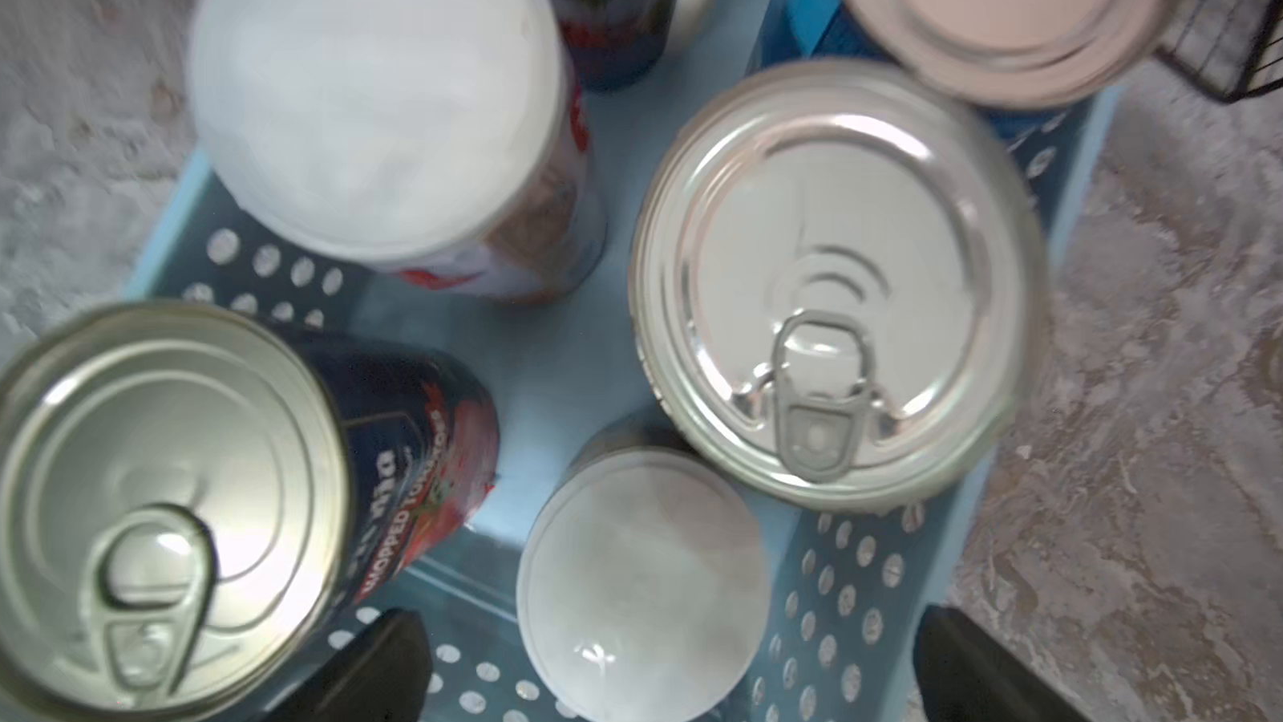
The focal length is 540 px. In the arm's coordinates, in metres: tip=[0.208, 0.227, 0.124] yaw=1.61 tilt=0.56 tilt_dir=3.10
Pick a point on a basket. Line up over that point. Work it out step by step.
Basket: at (845, 606)
Going straight down, the gripper lands at: (672, 560)
Offset right in the image ≈ 0.052 m
Offset up in the image ≈ -0.019 m
Image right, in the arm's axes = (cos(yaw), sin(yaw)) = (cos(1.61), sin(1.61)) = (-0.039, 0.999)
Image up, in the arm's axes = (-sin(yaw), cos(yaw)) = (-0.999, -0.039)
Move = offset right × image right + offset up × image up = 0.052 × (-0.039, 0.999) + (-0.019) × (-0.999, -0.039) = (0.017, 0.053) m
Target = tip + move = (0.208, 0.227) + (0.017, 0.053) = (0.225, 0.280) m
Distance to move = √(0.017² + 0.053²) = 0.056 m
Lined up to begin with (within 0.02 m)? 0.056 ≥ 0.02, so no
